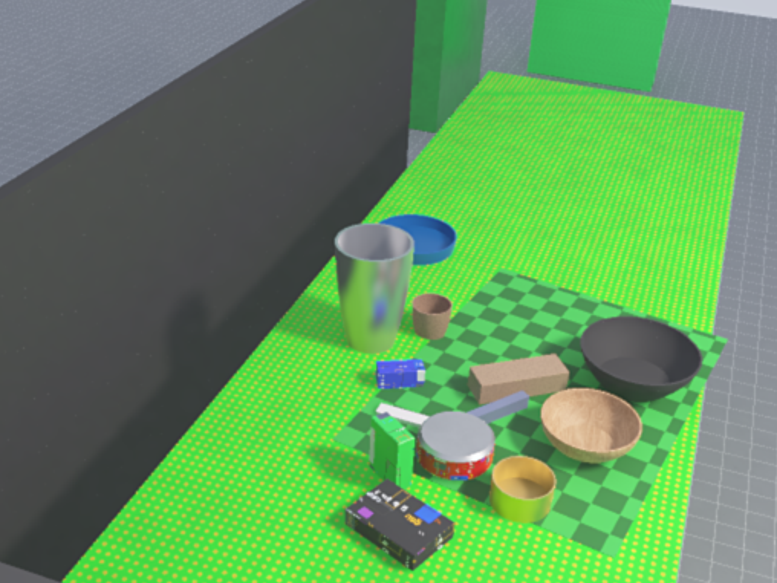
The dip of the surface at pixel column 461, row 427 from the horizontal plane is 0°.
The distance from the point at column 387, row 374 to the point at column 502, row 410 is 6 inches.
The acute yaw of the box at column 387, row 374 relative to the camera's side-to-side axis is 8°.
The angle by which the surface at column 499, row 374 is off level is 1°.
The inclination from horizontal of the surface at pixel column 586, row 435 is 0°.
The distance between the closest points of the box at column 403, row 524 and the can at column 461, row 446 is 2 inches.
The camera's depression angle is 32°.
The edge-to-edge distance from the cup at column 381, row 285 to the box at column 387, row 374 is 2 inches.
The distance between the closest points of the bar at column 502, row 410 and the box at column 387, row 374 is 3 inches.
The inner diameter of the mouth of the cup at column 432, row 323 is 2 inches.
